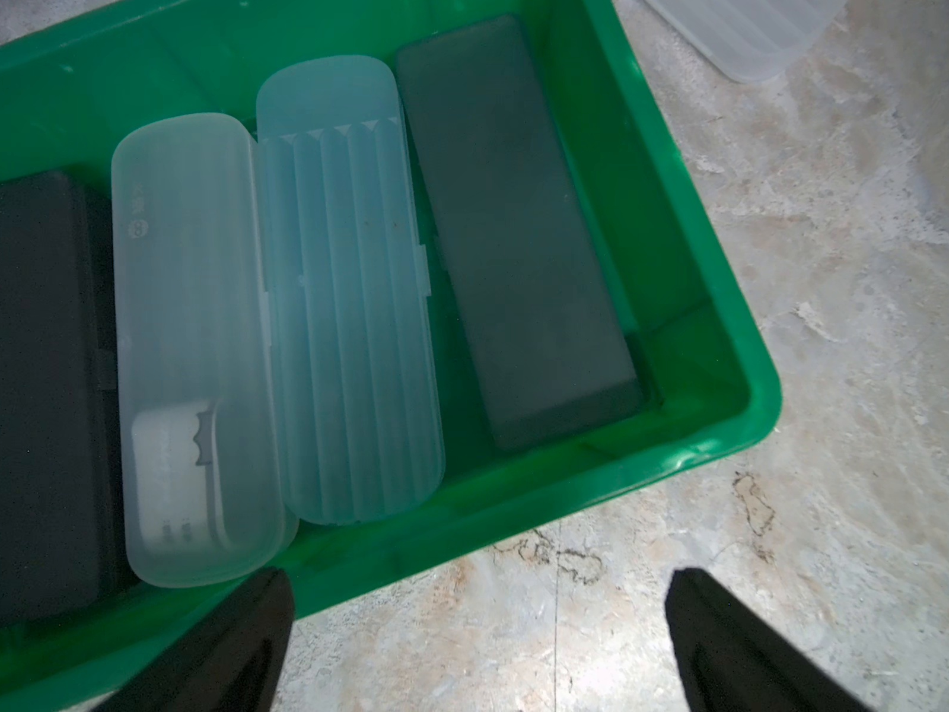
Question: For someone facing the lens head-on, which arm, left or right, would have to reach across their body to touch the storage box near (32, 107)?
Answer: left

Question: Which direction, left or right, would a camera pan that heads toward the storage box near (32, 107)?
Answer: left

